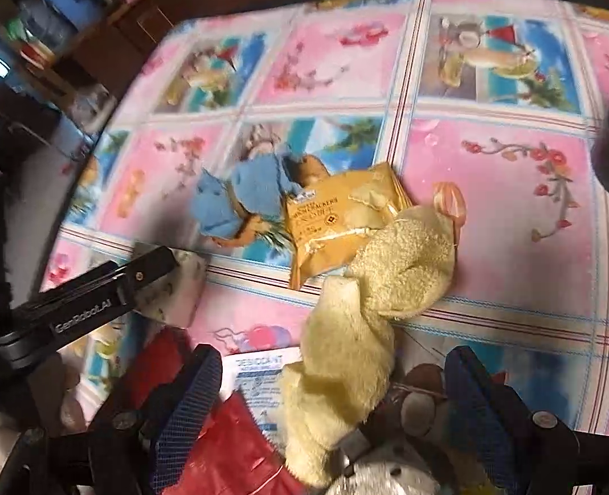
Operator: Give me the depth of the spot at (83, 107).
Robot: 153.9 cm
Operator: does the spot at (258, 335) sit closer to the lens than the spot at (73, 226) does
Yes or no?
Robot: yes
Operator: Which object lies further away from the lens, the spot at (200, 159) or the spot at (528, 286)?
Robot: the spot at (200, 159)
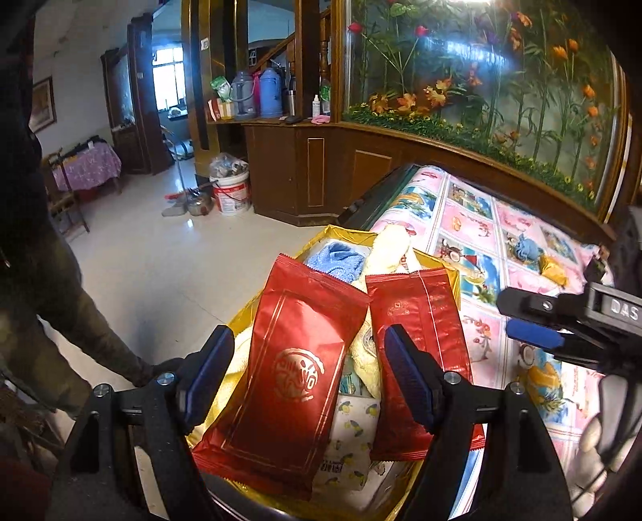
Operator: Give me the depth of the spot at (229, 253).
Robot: 155.8 cm
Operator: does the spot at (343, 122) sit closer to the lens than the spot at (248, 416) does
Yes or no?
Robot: no
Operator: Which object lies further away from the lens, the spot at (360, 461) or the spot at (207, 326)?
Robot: the spot at (207, 326)
